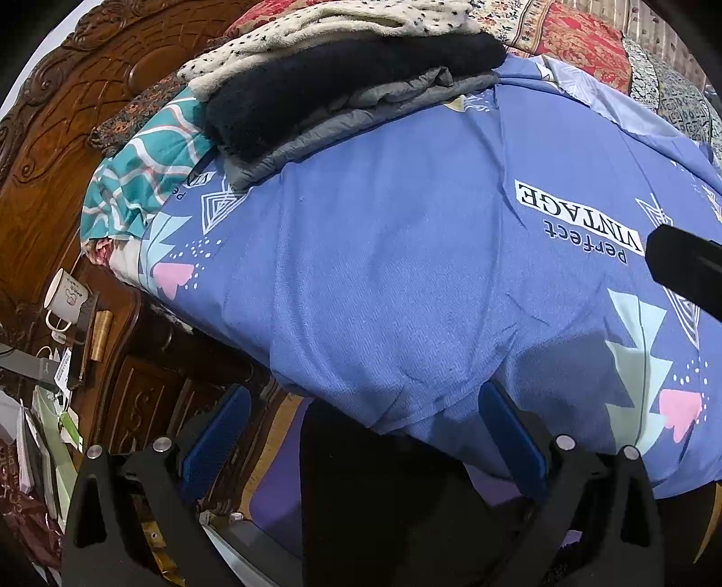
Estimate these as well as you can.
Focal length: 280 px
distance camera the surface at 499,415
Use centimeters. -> 9.0 cm
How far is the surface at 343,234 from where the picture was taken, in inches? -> 9.4 in
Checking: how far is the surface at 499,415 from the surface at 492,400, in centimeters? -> 0.8 cm
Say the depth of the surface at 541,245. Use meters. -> 0.194 m
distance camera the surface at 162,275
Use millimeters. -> 284 mm
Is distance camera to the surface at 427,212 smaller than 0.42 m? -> yes
